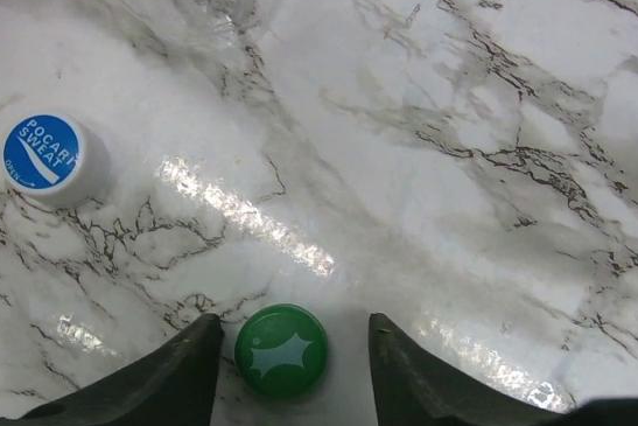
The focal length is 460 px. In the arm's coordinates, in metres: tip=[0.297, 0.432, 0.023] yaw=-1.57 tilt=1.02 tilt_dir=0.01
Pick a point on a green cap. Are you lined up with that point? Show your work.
Green cap: pixel (281, 350)
Going straight down, the gripper lands at: (293, 326)
Gap right in the image: about -0.003 m
Gap up in the image: about -0.007 m
Image right, in the arm's axes = (cos(yaw), sin(yaw)) = (cos(-1.57), sin(-1.57)) = (0.001, -1.000)
Image up, in the arm's axes = (-sin(yaw), cos(yaw)) = (1.000, 0.001)
Move = gap right * image right + gap up * image up = -0.003 * (0.001, -1.000) + (-0.007) * (1.000, 0.001) = (-0.007, 0.003) m
Goal = tip + move = (0.297, 0.432) + (-0.007, 0.003) = (0.290, 0.435) m
Distance to move = sqrt((-0.007)^2 + 0.003^2) = 0.008 m
Lined up (within 0.02 m)? 0.008 < 0.02, so yes
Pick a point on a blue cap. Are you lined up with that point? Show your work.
Blue cap: pixel (48, 159)
Going straight down, the gripper lands at: (293, 326)
Gap right in the image: about -0.077 m
Gap up in the image: about 0.054 m
Image right, in the arm's axes = (cos(yaw), sin(yaw)) = (cos(-1.57), sin(-1.57)) = (0.001, -1.000)
Image up, in the arm's axes = (-sin(yaw), cos(yaw)) = (1.000, 0.001)
Move = gap right * image right + gap up * image up = -0.077 * (0.001, -1.000) + 0.054 * (1.000, 0.001) = (0.054, 0.077) m
Goal = tip + move = (0.297, 0.432) + (0.054, 0.077) = (0.351, 0.509) m
Distance to move = sqrt(0.054^2 + 0.077^2) = 0.094 m
Lined up (within 0.02 m)? 0.094 >= 0.02, so no
